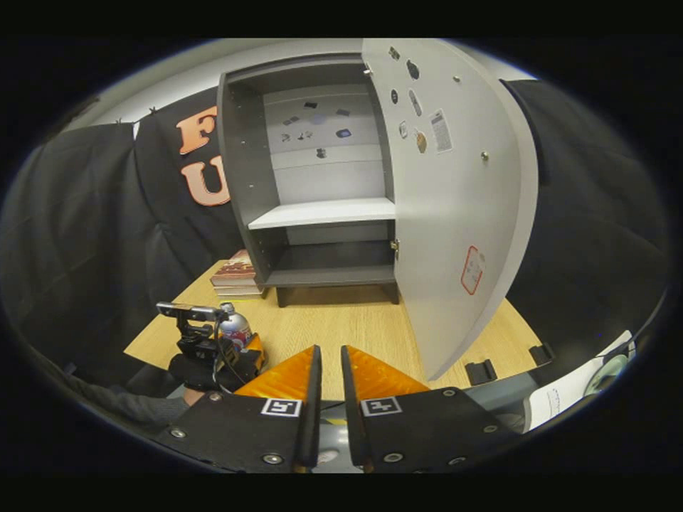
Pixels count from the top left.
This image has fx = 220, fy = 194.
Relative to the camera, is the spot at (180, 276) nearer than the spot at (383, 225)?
no

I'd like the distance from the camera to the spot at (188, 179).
Roughly 0.787m from the viewpoint.

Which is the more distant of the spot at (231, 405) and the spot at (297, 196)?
The spot at (297, 196) is deeper.

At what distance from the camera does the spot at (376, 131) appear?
Close to 0.643m.

